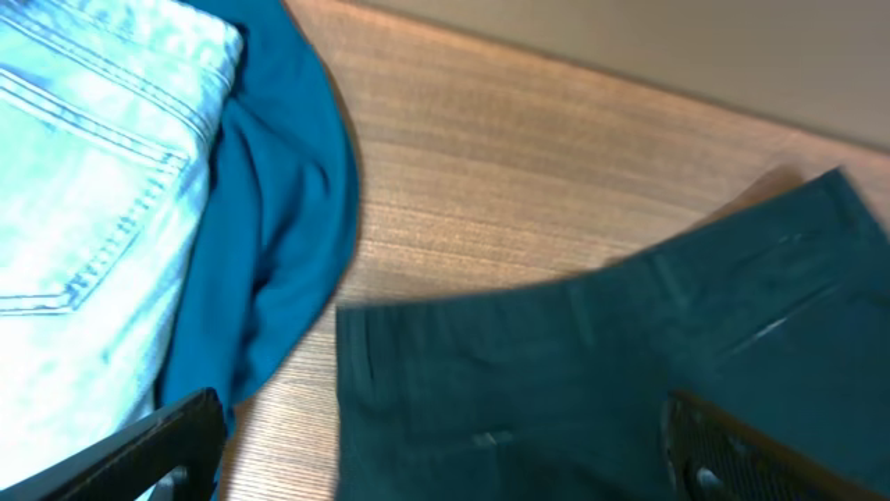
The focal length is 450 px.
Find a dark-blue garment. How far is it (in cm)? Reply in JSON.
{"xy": [276, 231], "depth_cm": 29.0}
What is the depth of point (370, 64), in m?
0.342
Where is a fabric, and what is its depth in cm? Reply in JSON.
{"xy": [505, 384], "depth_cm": 32.1}
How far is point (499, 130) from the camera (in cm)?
35.0
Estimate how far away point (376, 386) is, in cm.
30.8
